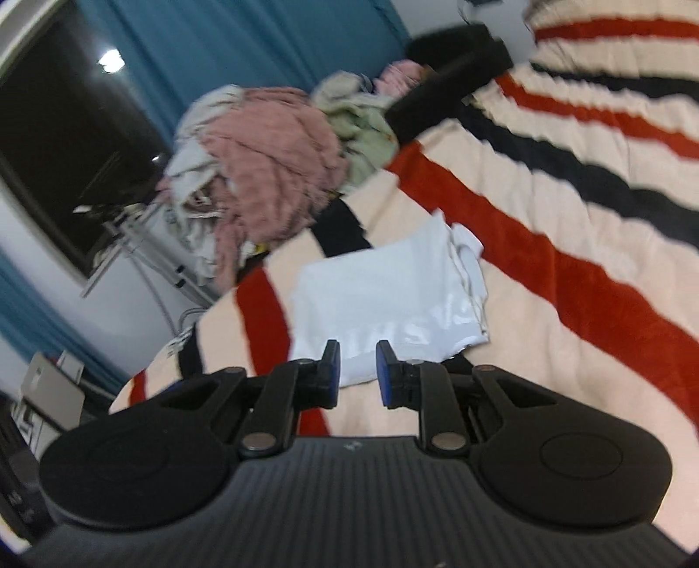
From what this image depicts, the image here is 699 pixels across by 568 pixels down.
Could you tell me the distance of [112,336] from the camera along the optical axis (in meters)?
1.561

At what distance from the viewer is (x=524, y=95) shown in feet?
2.050

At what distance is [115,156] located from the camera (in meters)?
1.355

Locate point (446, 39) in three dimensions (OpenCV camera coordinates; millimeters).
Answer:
(431, -1114, 1229)

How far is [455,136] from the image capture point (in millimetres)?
603

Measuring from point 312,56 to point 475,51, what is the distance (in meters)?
0.835

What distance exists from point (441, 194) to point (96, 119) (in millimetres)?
1850

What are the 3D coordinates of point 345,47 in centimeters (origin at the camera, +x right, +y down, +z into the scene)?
(-5.8, -121.5, 146.3)

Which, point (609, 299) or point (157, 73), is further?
point (157, 73)

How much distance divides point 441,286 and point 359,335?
0.122m

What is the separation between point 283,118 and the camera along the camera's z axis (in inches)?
42.80

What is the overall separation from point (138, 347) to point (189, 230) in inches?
40.85

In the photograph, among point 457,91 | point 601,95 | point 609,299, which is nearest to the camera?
point 609,299

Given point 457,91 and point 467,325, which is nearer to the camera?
point 467,325

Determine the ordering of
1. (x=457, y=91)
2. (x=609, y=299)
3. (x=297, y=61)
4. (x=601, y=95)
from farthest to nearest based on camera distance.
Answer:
(x=297, y=61) → (x=457, y=91) → (x=601, y=95) → (x=609, y=299)

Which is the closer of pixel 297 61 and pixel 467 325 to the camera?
pixel 467 325

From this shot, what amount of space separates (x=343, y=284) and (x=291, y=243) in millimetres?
222

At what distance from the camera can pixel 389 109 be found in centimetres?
103.8

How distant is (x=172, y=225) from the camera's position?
4.369 ft

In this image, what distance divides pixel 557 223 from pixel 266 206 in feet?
2.922

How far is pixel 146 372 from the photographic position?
64.7cm

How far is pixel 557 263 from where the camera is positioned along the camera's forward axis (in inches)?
13.46

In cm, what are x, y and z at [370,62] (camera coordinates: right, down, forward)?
(7.7, -117.3, 155.6)
